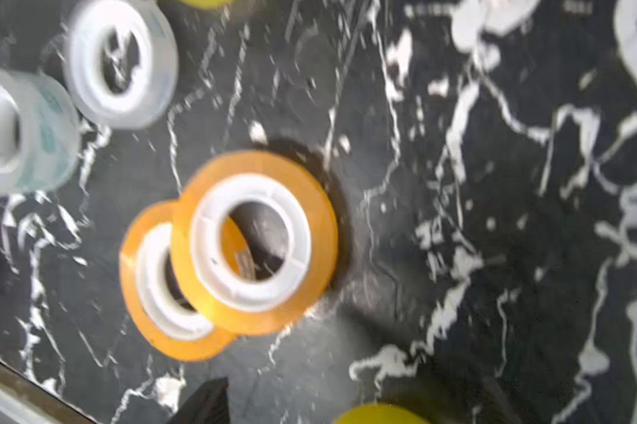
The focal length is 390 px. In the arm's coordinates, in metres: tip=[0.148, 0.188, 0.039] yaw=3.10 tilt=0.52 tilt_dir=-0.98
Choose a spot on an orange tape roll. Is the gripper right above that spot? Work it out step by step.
Orange tape roll: pixel (254, 308)
Spot straight below the gripper: (389, 340)
Offset right in the image ≈ -0.040 m
Offset up in the image ≈ 0.010 m
Image right, in the arm's axes = (cos(yaw), sin(yaw)) = (cos(3.10), sin(3.10)) = (-0.999, 0.042)
Image up, in the arm's axes = (-sin(yaw), cos(yaw)) = (-0.042, -0.999)
Move = offset right × image right + offset up × image up = -0.040 × (-0.999, 0.042) + 0.010 × (-0.042, -0.999) = (0.040, -0.012) m
Target = tip + move = (0.148, 0.188) + (0.040, -0.012) = (0.188, 0.176) m
Length of the move = √(0.040² + (-0.012)²) = 0.042 m
Lined up (within 0.02 m)? 0.042 ≥ 0.02, so no
